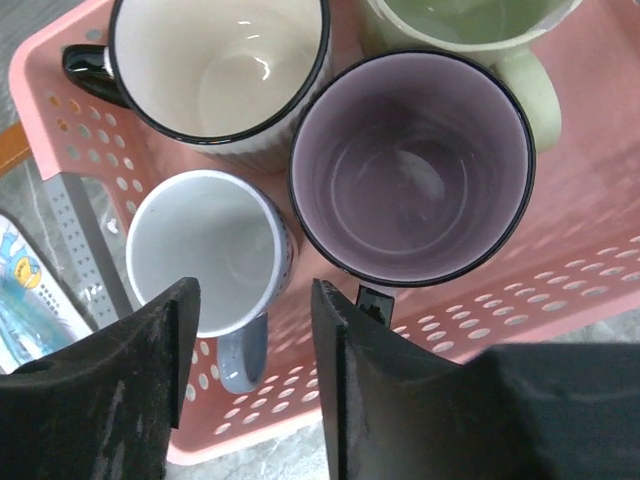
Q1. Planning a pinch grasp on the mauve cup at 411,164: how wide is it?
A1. Just about 8.8cm.

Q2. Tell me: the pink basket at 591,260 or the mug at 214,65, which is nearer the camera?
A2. That's the pink basket.

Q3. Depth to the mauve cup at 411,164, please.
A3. 23.6cm, roughly.

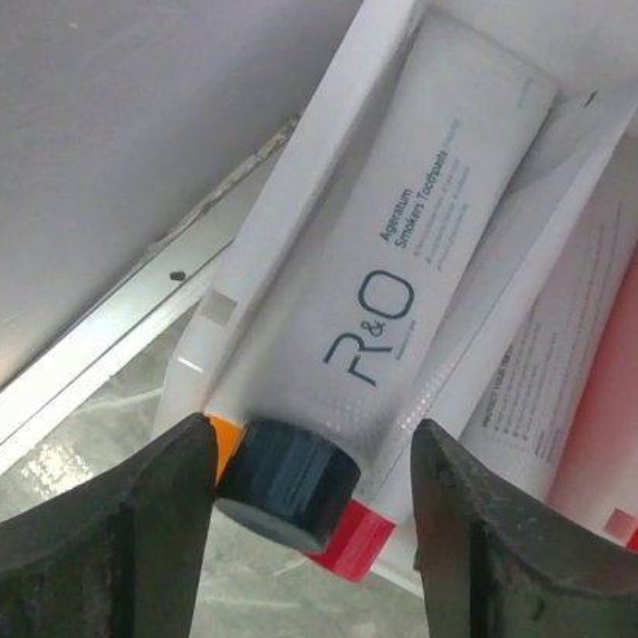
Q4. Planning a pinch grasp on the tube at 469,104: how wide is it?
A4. Just about 3.3cm.

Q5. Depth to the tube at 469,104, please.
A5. 18.9cm, roughly.

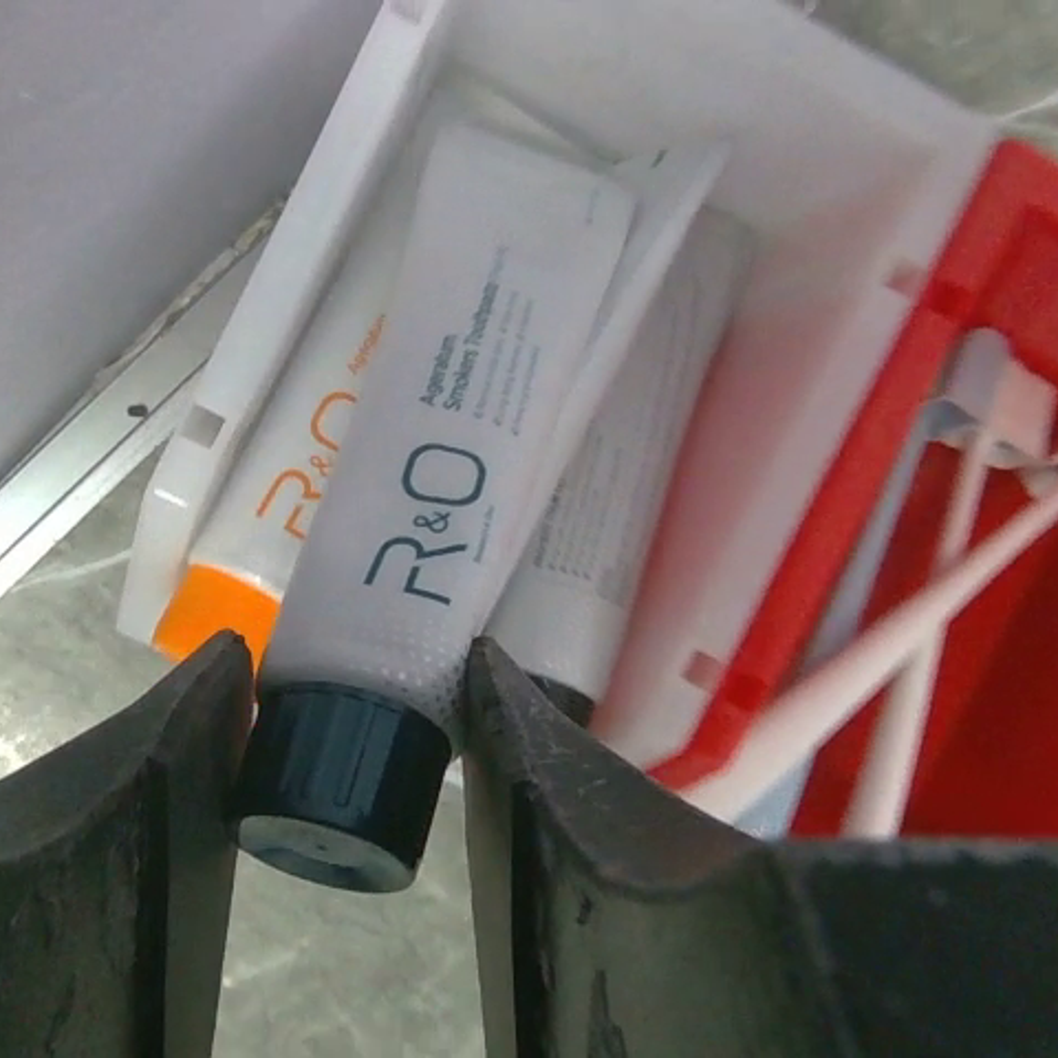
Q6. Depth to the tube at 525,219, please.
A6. 17.8cm, roughly.

